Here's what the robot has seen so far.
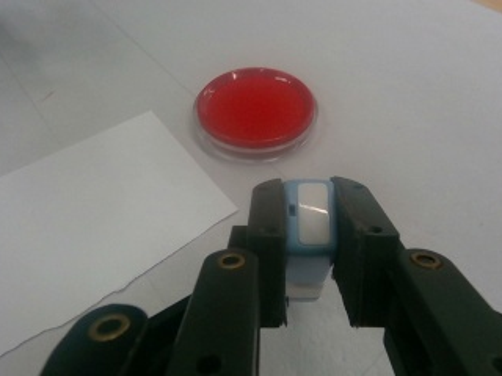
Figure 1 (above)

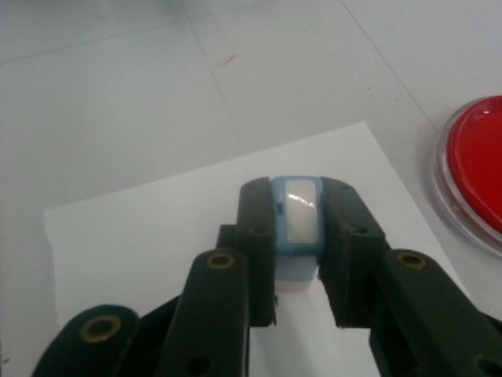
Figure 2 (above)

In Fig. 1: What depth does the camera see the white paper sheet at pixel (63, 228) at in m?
0.187 meters
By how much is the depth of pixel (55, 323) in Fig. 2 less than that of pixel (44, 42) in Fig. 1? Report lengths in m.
0.171 meters
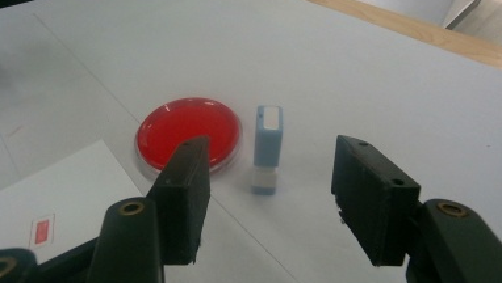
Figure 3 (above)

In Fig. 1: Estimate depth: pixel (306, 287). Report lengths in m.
0.102 meters
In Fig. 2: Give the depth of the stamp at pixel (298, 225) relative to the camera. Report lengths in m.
0.089 meters
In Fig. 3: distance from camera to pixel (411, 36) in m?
0.368 meters
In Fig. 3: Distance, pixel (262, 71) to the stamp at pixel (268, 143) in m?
0.153 meters
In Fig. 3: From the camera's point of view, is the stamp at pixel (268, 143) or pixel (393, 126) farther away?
pixel (393, 126)
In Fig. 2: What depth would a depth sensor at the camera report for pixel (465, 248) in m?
0.136 meters
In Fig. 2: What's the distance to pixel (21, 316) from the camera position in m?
0.127 meters
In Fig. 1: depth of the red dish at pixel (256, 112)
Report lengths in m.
0.218 meters
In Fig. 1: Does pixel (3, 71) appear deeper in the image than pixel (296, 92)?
yep
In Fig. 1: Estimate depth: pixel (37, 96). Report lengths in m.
0.256 meters
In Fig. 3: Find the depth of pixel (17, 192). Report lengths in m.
0.194 meters
